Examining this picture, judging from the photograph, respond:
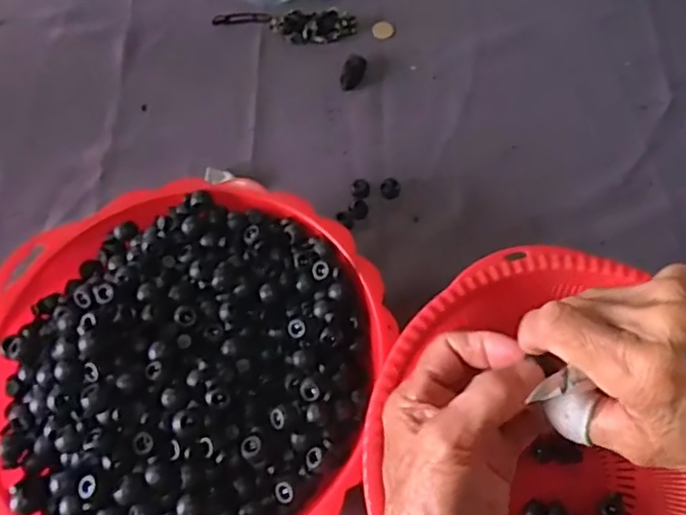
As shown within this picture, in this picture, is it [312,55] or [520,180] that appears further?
[312,55]

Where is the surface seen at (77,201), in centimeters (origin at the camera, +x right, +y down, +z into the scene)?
(-21.1, -4.5, 51.3)

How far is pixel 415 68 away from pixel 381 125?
7.1 centimetres

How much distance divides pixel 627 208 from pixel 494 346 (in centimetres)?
26.3

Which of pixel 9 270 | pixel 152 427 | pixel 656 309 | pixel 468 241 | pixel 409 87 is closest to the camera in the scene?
pixel 656 309

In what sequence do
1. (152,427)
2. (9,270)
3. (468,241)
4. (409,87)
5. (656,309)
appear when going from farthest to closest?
(409,87) > (468,241) > (9,270) > (152,427) > (656,309)

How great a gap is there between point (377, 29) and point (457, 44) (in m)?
0.077

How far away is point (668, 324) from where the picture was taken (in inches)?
8.44

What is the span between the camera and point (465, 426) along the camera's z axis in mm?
240

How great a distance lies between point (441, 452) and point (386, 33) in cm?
43.9

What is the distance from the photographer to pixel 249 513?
1.165 ft

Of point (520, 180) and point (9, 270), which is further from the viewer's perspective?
point (520, 180)

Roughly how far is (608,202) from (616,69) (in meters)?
0.144

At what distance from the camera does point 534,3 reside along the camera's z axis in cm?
58.6

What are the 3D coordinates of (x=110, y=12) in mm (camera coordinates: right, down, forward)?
(-215, -229, 592)

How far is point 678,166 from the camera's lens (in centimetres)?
48.5

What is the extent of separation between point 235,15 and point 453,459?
1.581 feet

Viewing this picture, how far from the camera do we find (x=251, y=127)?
536 millimetres

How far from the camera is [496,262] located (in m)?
0.374

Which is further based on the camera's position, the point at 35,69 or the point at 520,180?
the point at 35,69

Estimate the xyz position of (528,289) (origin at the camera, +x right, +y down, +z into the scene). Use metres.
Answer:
(0.115, 0.020, 0.371)

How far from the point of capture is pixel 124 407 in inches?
14.03

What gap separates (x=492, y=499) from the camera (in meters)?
0.266
